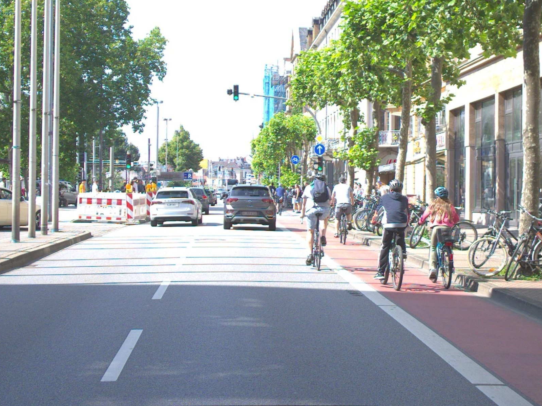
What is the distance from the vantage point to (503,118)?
41075mm

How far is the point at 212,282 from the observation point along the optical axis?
57.6ft

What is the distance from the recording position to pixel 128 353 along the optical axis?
408 inches

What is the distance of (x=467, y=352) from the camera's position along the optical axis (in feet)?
35.7

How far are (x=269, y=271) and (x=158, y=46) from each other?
5747cm

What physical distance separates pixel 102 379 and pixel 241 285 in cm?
819

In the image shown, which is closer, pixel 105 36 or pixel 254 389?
pixel 254 389

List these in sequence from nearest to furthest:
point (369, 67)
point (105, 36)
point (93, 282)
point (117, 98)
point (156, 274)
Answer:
point (93, 282) < point (156, 274) < point (369, 67) < point (117, 98) < point (105, 36)

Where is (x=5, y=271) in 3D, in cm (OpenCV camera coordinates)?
(-446, 114, 1950)

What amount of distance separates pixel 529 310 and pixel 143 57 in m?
63.8

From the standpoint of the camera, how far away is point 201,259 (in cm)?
2291

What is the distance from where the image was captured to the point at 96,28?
7826 centimetres

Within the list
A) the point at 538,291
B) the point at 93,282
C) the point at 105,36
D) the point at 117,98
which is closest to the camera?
the point at 538,291

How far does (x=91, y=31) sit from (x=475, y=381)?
232ft

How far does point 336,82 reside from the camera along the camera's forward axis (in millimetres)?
39201

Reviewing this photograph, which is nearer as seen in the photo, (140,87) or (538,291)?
(538,291)

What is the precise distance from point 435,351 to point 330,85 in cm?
2958

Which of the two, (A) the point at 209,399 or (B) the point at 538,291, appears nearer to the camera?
(A) the point at 209,399

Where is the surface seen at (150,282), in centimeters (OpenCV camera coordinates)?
(-182, 120, 1764)

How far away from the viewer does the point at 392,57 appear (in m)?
29.2

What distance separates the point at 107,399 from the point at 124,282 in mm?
9415

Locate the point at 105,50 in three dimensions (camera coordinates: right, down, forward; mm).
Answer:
(-11208, -10211, 78382)

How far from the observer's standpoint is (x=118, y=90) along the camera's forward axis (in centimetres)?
7433
